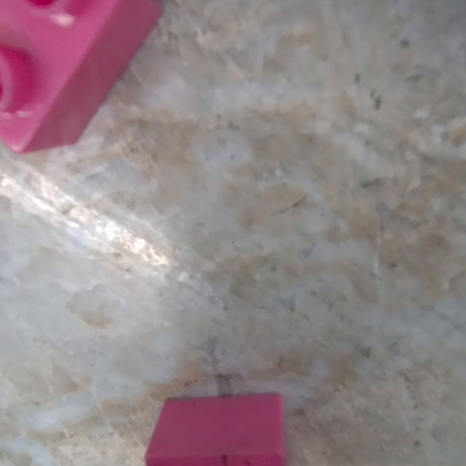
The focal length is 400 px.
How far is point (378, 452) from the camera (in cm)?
10.5
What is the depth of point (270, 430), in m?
0.089
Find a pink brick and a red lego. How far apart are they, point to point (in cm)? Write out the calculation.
Pink brick: at (215, 453), depth ≈ 8.5 cm
Red lego: at (27, 20), depth ≈ 5.8 cm
Offset across the image ≈ 7.5 cm
Depth offset = 8.5 - 5.8 = 2.7 cm
Distance = √(offset across the image² + depth offset²) = √(7.5² + 2.7²) = 8.0 cm
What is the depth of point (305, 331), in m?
0.094
